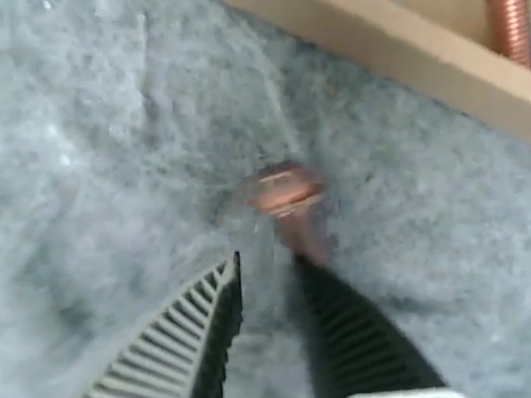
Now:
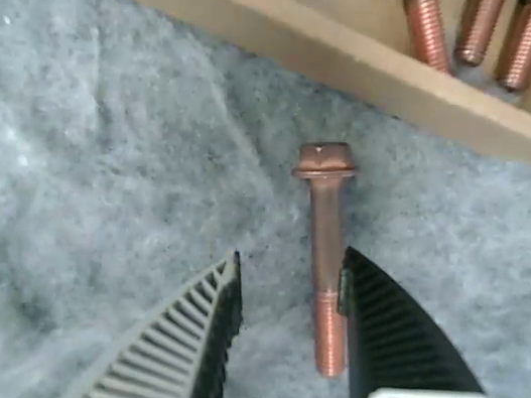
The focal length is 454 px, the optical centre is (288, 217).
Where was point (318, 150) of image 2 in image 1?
moved
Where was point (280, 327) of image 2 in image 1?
hidden
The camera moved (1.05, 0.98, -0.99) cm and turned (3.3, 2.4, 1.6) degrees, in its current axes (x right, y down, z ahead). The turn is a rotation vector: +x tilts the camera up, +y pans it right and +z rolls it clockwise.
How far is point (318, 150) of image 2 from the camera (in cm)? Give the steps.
Same point in image 1: it moved, so can't triangulate
Estimated depth ≈ 13.7 cm
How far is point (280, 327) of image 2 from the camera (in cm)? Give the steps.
Same point in image 1: hidden, so can't triangulate
Estimated depth ≈ 14.7 cm
